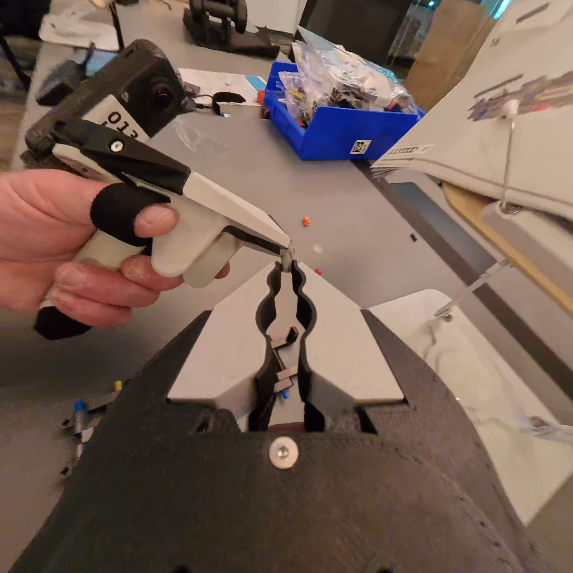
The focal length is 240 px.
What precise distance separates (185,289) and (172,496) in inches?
9.98

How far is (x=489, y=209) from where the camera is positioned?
0.170m

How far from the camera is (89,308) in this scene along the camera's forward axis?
0.146 metres

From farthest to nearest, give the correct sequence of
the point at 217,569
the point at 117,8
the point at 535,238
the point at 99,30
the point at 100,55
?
the point at 117,8 > the point at 99,30 > the point at 100,55 > the point at 535,238 > the point at 217,569

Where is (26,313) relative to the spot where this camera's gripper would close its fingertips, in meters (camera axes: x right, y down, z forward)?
(-0.245, 0.040, 0.074)

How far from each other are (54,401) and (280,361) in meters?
0.188

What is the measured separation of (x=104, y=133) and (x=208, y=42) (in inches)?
41.21

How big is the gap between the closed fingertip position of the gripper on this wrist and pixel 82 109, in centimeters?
16.8

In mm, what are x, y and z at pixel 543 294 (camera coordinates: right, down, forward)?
(434, 13, 406)

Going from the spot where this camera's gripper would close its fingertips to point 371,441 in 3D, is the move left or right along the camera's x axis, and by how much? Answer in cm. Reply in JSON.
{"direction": "right", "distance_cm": 1.8}

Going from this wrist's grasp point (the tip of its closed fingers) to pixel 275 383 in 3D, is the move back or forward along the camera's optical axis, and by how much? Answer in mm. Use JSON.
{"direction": "forward", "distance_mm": 74}

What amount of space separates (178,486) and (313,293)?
0.247ft

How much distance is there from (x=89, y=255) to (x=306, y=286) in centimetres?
13.6

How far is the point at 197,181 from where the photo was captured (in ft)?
0.422

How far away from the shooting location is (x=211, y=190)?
130 mm

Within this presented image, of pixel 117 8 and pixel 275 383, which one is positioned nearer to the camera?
pixel 275 383

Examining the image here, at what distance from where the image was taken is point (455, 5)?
7.382ft

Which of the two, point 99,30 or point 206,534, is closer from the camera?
point 206,534

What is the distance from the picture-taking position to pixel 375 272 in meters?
0.355

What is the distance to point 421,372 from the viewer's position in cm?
7.1

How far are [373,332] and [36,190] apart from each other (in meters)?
0.177

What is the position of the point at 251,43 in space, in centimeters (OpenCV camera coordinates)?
(-12.8, -89.8, 88.8)

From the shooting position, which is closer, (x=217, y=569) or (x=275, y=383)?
(x=217, y=569)

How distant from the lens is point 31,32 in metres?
1.267

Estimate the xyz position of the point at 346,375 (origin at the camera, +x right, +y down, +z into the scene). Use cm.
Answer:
(1.7, 2.6, 6.9)

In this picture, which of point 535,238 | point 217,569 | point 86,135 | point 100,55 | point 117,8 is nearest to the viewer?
point 217,569

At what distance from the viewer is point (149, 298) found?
168mm
